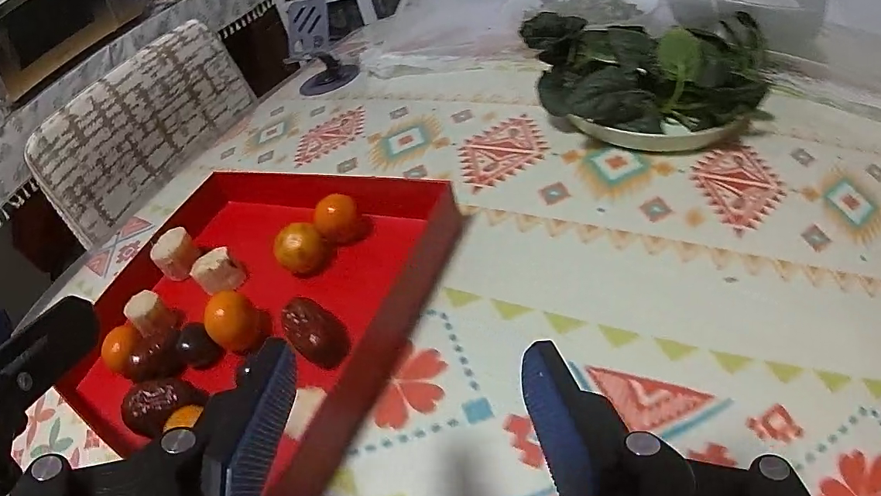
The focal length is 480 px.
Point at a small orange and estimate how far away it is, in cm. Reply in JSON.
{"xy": [338, 218], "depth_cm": 30.2}
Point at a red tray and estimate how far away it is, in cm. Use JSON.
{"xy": [240, 204], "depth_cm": 39.9}
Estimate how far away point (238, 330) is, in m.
0.25
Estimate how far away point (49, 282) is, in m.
1.28
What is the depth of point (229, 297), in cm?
25.9
